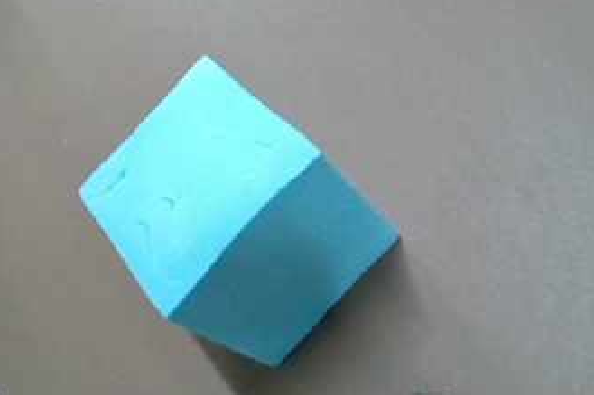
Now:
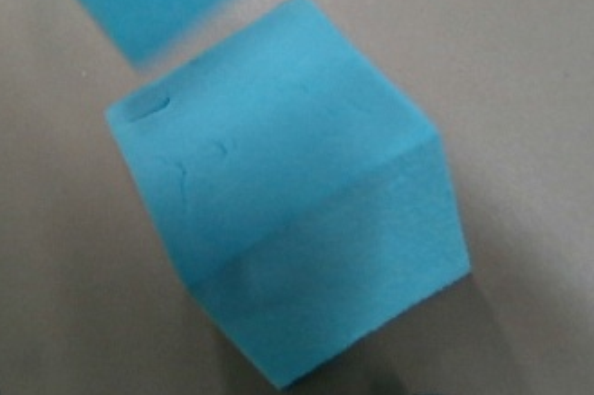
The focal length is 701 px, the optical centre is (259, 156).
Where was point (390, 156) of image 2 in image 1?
[289, 179]
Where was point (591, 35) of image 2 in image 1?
[462, 7]
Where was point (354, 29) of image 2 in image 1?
[275, 48]
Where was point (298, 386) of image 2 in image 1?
[290, 360]
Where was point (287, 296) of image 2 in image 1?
[250, 299]
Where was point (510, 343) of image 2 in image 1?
[439, 285]
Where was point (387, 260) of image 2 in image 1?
[321, 250]
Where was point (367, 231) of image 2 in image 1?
[294, 235]
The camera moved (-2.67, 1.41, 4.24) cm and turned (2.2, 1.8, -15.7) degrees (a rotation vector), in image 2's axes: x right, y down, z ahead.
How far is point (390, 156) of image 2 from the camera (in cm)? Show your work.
In image 1: (289, 179)
Lens distortion: small
With the camera's turn undone = (289, 179) rotated by (-2.2, -1.8, 15.7) degrees = (256, 210)
Disparity in x = 256 - 390 = -134 px
Pixels from centre = 256 - 259 = -3 px
Depth = (focal length * move right - pixels from centre * move ahead) / disparity = (701 * (-2.67) - (-3) * 4.24) / (-134) = (-1871.67 - (-12.72)) / (-134) = -1858.95 / (-134) = 13.9 cm
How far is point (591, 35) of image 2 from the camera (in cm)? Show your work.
In image 1: (462, 7)
Lens distortion: small
With the camera's turn undone = (462, 7) rotated by (-2.2, -1.8, 15.7) degrees = (466, 92)
Disparity in x = 466 - 591 = -125 px
Pixels from centre = 466 - 259 = 207 px
Depth = (focal length * move right - pixels from centre * move ahead) / disparity = (701 * (-2.67) - 207 * 4.24) / (-125) = (-1871.67 - 877.68) / (-125) = -2749.35 / (-125) = 22.0 cm
